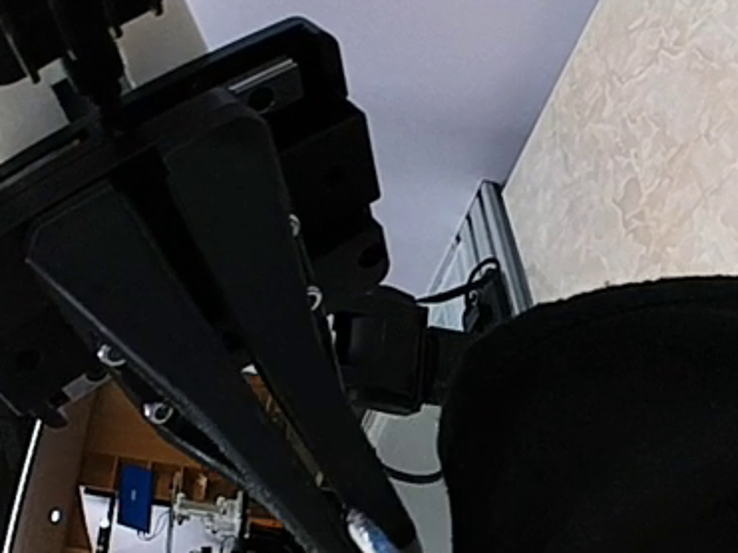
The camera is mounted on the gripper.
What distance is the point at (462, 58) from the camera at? about 57.6 cm
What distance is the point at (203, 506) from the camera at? about 317.4 cm
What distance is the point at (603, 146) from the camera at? about 45.0 cm
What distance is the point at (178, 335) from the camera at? about 10.2 cm
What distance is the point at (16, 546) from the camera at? about 417.0 cm
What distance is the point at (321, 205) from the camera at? about 15.4 cm
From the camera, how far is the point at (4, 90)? about 11.8 cm
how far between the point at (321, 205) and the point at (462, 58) about 46.7 cm
